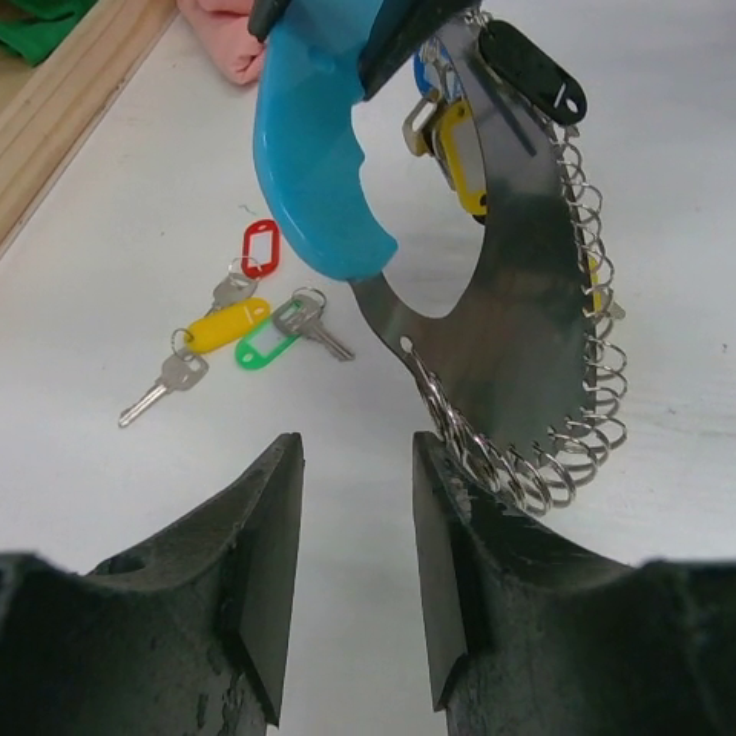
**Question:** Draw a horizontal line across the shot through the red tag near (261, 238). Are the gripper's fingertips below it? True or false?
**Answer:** True.

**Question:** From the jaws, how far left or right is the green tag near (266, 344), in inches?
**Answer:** 1.9 in to the left or so.

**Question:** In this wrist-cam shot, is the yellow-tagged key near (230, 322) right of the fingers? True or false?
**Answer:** false

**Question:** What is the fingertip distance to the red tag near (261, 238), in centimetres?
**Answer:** About 23.4 cm.

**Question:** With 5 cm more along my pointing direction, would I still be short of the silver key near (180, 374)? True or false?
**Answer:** true

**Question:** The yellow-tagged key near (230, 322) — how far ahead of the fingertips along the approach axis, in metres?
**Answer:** Something like 0.140 m.

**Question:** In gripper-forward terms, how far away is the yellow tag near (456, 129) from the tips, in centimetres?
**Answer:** I'd say 12.0 cm.

